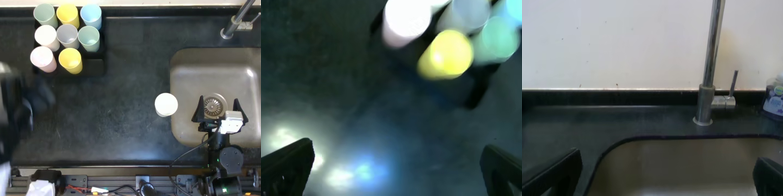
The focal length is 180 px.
Q1. I need to center on the soap bottle located at (779,97). Shift left or right?
A1. Right

Q2. Check whether the end effector's approach axis comes within 4 cm of the faucet located at (712,65).
A2. No

Q3. How far in the gripper's pointing direction does the soap bottle located at (779,97) lie beyond the fingertips? No need to be exact.
A3. About 28 cm

Q4. Along the direction of approach, how far does the faucet located at (712,65) lie ahead of the tips? No need to be exact.
A4. About 26 cm

